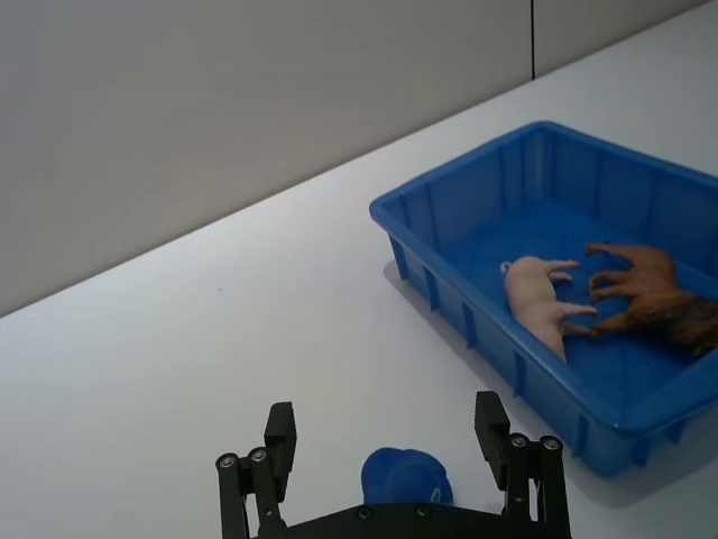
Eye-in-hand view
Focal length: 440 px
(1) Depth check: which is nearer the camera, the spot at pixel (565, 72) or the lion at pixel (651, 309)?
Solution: the lion at pixel (651, 309)
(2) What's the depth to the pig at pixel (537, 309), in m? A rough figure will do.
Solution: about 0.28 meters
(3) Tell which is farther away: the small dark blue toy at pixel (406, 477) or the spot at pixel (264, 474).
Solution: the small dark blue toy at pixel (406, 477)
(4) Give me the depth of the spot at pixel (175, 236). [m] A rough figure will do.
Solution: about 0.54 meters
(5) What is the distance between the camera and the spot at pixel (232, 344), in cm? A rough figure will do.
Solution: about 37 centimeters
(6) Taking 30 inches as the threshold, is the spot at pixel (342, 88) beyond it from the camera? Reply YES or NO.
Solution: NO
